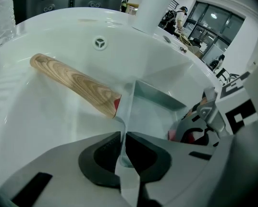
<question>Which is the far one, the spot at (x=173, y=83) or the spot at (x=103, y=81)?</question>
<answer>the spot at (x=173, y=83)</answer>
<question>Which is the far one, the spot at (x=93, y=46) or the spot at (x=170, y=68)?</question>
<answer>the spot at (x=170, y=68)</answer>
<question>Which is the far one, the spot at (x=119, y=52) or the spot at (x=144, y=70)?</question>
<answer>the spot at (x=144, y=70)</answer>
<question>Work out how far the spot at (x=119, y=52) is from the spot at (x=144, y=70). [cm]</question>
<answer>~7.8 cm</answer>
<question>What is the depth value of the spot at (x=69, y=50) in cm?</question>
<answer>~8.7 cm</answer>
<question>From the spot at (x=170, y=68), how far is the spot at (x=173, y=83) in cm?</question>
<answer>~6.7 cm</answer>
